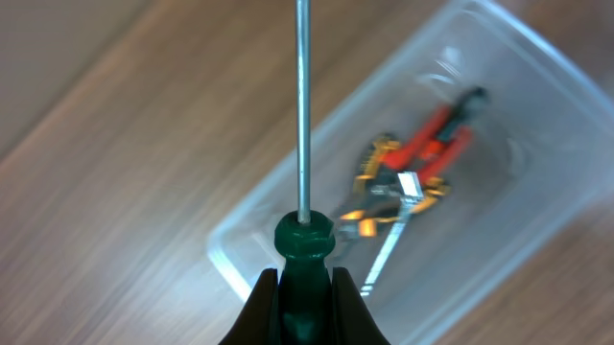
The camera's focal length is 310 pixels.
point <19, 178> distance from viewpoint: 40.5 cm.
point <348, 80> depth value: 36.1 cm.
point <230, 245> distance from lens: 36.6 cm.
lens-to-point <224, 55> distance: 38.1 cm.
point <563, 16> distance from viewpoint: 33.8 cm.
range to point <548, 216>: 32.7 cm.
